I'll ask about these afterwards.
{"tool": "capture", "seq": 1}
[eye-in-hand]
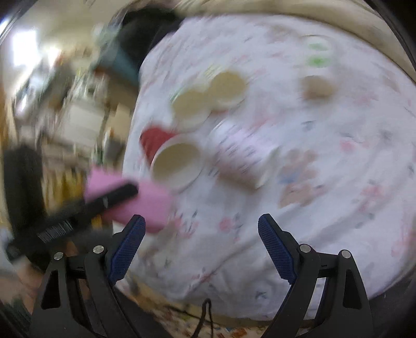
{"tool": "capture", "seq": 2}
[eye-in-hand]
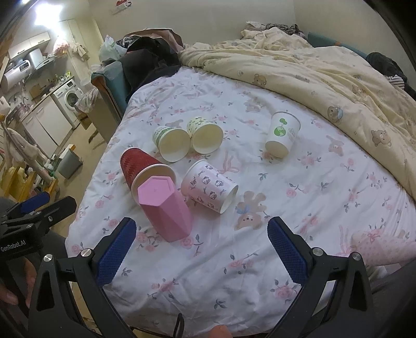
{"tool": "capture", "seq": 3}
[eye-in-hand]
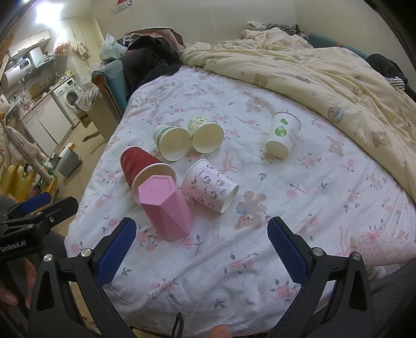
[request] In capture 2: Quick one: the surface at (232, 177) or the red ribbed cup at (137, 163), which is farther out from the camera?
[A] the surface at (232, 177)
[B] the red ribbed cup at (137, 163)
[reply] A
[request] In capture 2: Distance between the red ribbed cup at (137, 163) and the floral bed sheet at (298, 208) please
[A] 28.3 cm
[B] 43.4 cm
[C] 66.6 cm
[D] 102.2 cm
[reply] A
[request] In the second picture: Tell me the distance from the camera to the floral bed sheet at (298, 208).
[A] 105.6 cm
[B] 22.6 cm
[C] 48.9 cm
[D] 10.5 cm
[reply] B
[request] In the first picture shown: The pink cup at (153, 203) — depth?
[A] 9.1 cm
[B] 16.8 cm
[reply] B
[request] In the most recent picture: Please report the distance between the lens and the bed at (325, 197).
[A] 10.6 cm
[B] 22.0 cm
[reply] B
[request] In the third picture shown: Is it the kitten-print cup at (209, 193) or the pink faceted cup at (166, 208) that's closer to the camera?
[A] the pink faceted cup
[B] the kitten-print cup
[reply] A
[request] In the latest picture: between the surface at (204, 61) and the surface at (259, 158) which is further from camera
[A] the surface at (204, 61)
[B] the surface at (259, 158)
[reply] A
